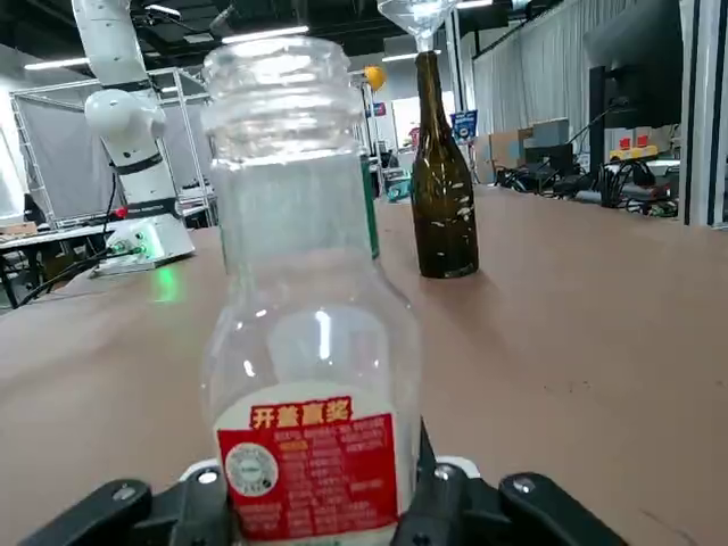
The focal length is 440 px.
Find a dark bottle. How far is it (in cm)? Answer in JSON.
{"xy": [441, 193], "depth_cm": 58.1}
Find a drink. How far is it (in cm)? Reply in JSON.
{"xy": [308, 340], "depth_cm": 10.0}
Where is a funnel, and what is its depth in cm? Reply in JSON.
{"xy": [419, 17], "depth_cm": 56.3}
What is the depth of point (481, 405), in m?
0.31
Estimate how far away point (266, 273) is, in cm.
10.6
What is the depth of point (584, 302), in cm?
45.8
